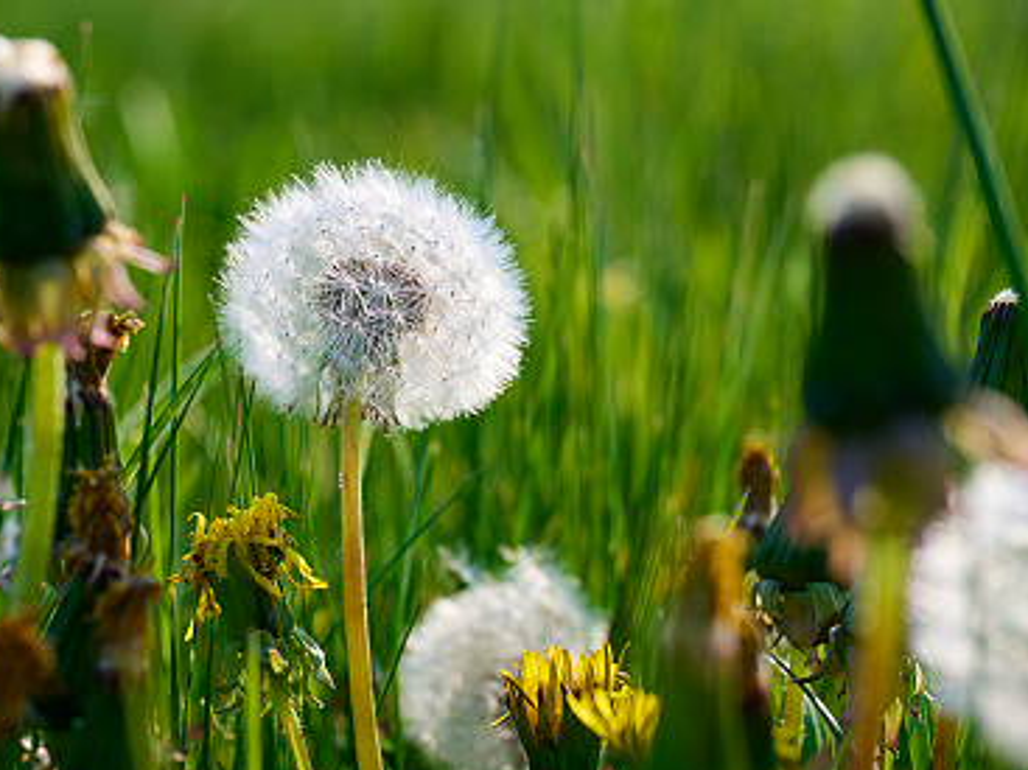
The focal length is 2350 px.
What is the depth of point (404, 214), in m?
0.360
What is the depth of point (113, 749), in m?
0.263
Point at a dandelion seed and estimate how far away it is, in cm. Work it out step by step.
Pixel: (373, 301)
Opposite edges: (225, 270), (525, 331)
Size in the image = √((525 - 225)² + (331 - 270)²) = 306 px
Real size ≈ 4.6 cm
Depth = focal length · real size / size in the image = 2350 · 4.6 / 306 = 35.3 cm
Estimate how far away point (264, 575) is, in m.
0.316
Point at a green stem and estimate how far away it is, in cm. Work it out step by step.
Pixel: (40, 474)
Opposite edges: (26, 609), (51, 343)
Size in the image = √((51 - 26)² + (609 - 343)²) = 267 px
Real size ≈ 3.2 cm
Depth = focal length · real size / size in the image = 2350 · 3.2 / 267 = 28.2 cm
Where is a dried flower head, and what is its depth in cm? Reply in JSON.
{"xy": [35, 200], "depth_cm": 26.0}
